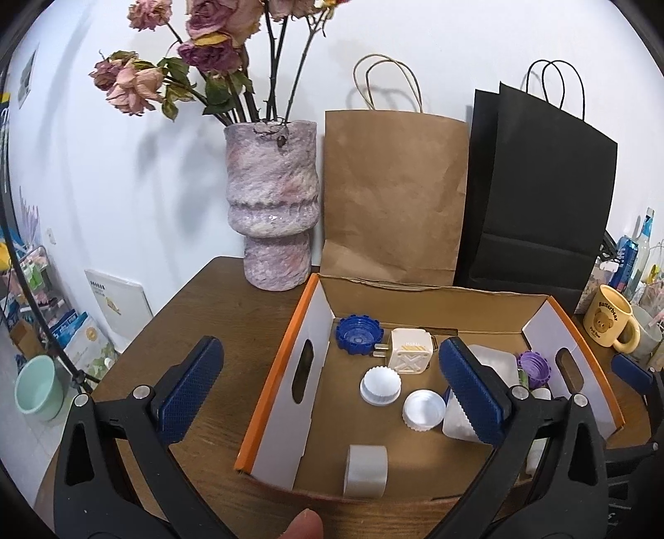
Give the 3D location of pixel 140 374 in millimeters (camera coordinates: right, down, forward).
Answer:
(-218, 127, 213)

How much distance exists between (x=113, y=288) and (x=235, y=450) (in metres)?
0.821

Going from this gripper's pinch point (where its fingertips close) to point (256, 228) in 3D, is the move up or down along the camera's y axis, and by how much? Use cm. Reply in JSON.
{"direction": "up", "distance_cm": 7.8}

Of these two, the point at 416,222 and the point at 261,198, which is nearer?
the point at 261,198

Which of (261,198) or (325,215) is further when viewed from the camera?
(325,215)

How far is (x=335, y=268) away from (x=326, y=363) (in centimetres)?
16.1

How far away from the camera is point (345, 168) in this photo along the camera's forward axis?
33.4 cm

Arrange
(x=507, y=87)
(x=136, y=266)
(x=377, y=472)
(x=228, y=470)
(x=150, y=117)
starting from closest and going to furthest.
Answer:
1. (x=377, y=472)
2. (x=228, y=470)
3. (x=507, y=87)
4. (x=150, y=117)
5. (x=136, y=266)

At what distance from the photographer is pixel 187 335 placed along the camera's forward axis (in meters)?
0.278

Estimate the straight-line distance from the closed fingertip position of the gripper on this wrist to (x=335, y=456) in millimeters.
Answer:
128

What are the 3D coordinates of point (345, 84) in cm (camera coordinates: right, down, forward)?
(2.3, -26.7, 31.3)

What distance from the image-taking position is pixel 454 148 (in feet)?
0.933

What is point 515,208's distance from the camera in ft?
0.835

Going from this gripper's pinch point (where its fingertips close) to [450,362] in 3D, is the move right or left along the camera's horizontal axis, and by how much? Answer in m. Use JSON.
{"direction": "right", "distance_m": 0.050}

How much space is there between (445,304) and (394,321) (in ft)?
0.219

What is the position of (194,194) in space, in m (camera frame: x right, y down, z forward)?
(-0.268, -0.135, 0.439)

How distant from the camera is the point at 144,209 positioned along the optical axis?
0.476 metres

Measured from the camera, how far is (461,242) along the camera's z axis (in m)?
0.332

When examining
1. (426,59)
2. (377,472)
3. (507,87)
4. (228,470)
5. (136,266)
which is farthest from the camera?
(136,266)

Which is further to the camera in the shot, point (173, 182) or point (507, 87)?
point (173, 182)

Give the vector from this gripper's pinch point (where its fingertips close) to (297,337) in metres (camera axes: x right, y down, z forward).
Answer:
(-0.028, 0.028, 0.078)

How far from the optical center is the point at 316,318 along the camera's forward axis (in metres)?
0.257

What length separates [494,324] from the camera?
0.285 meters

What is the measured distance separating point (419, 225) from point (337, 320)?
6.49 inches

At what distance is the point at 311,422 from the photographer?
0.638ft

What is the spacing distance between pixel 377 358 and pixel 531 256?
255 mm

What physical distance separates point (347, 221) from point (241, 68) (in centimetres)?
24.7
